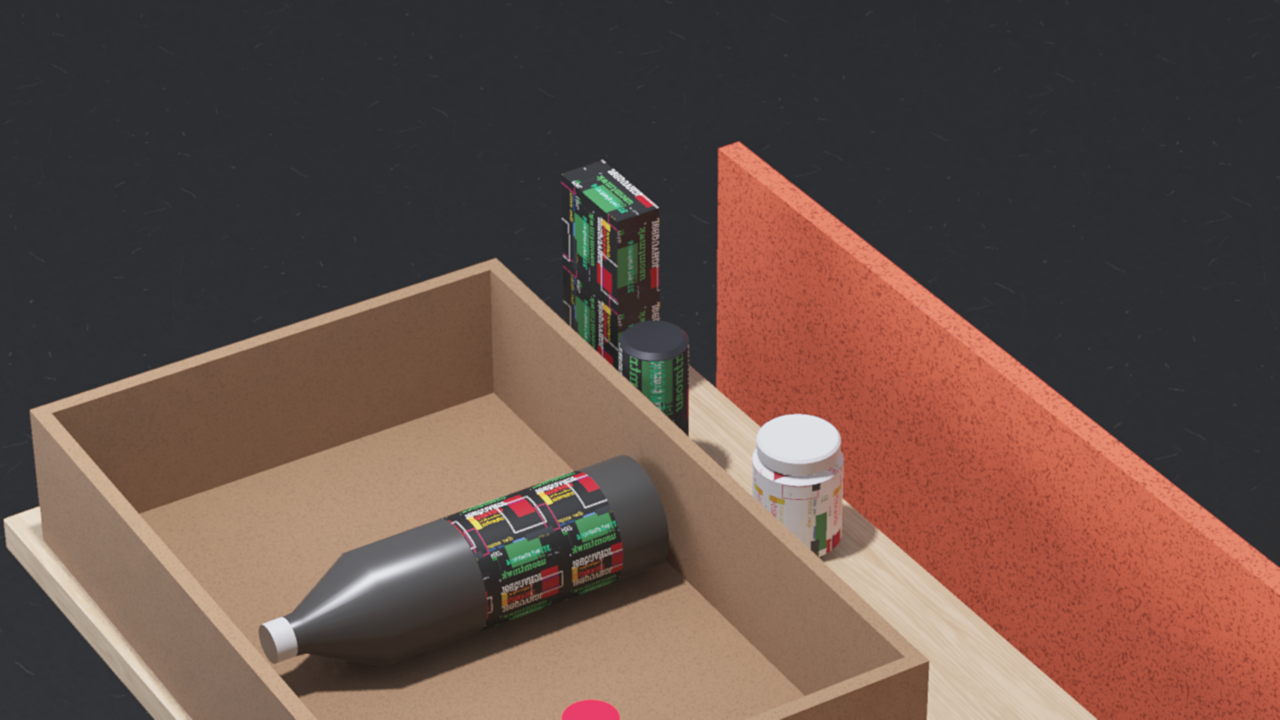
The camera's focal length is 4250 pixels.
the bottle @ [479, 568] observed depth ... 10.1 feet
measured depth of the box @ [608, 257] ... 10.8 feet
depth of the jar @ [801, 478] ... 10.4 feet
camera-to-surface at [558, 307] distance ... 15.4 feet
